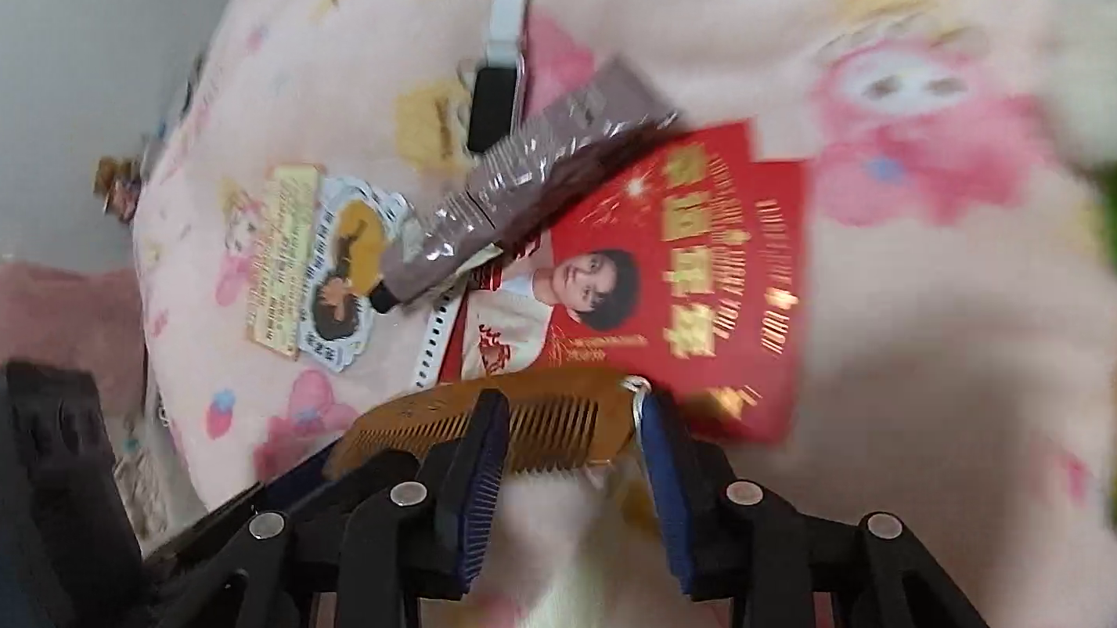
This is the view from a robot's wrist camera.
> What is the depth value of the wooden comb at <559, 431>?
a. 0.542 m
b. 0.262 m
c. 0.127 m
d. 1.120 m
c. 0.127 m
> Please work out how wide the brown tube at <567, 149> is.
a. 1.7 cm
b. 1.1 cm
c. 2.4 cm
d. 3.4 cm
d. 3.4 cm
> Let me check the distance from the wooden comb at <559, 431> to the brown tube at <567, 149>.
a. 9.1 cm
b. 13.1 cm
a. 9.1 cm
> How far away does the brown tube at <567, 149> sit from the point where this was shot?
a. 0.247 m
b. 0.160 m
b. 0.160 m
